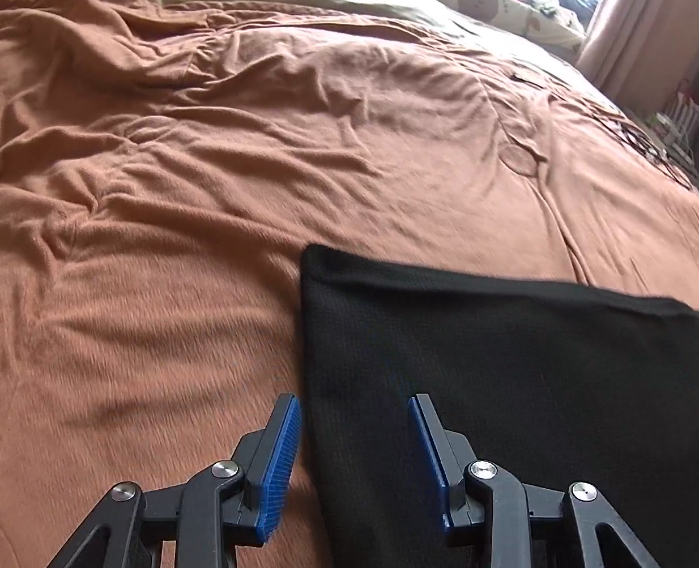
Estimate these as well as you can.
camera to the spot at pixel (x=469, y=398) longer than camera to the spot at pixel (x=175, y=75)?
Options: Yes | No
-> No
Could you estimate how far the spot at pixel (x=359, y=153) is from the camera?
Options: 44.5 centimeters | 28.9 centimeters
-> 28.9 centimeters
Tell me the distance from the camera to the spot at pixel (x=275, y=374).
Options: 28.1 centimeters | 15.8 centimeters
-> 15.8 centimeters
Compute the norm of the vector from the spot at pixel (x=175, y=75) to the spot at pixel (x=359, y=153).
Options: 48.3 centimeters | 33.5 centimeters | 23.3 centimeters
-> 23.3 centimeters
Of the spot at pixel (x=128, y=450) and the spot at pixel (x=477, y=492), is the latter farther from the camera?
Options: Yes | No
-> No
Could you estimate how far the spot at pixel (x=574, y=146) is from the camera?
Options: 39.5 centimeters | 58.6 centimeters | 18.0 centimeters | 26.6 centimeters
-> 39.5 centimeters
